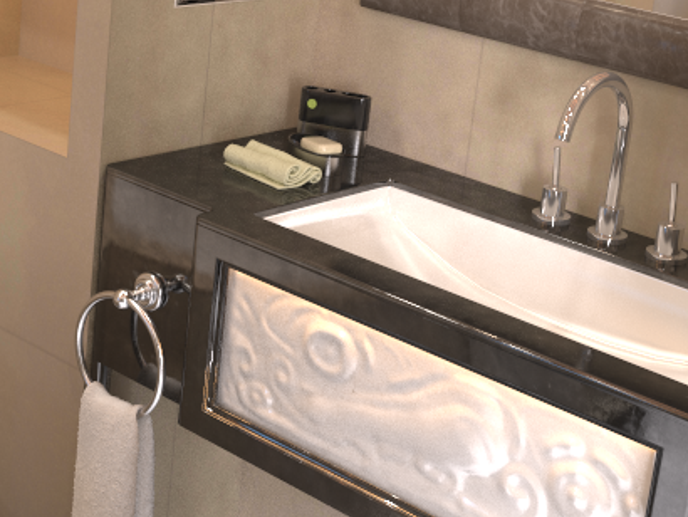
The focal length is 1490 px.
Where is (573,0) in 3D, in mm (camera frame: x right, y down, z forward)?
(352, -395, 2269)

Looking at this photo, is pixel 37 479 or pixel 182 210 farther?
pixel 37 479

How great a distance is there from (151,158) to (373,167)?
0.37 metres

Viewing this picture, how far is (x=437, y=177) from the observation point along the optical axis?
97.5 inches

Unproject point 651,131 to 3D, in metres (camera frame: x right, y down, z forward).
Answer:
(0.47, -0.19, 2.26)

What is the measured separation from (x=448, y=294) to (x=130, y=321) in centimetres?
62

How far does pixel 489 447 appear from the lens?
1917 mm

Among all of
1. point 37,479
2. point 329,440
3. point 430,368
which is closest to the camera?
point 430,368

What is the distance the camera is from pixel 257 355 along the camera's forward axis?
2.16 meters

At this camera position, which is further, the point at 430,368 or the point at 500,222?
the point at 500,222

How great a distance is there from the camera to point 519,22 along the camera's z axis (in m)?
2.33

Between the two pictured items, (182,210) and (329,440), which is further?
(182,210)

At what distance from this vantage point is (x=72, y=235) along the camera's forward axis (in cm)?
241

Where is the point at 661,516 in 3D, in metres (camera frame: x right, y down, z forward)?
(0.36, 0.29, 1.75)

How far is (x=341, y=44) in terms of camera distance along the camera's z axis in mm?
2618

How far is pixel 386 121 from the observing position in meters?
2.59

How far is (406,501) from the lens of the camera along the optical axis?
203 cm

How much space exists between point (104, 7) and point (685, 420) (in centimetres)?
109

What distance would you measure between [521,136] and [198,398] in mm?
671

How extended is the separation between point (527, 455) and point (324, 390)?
13.0 inches

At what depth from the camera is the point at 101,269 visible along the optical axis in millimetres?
2385

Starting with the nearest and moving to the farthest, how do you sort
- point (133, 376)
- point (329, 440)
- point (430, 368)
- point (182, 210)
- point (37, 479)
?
point (430, 368) → point (329, 440) → point (182, 210) → point (133, 376) → point (37, 479)

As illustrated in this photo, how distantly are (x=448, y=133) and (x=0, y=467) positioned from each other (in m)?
0.99
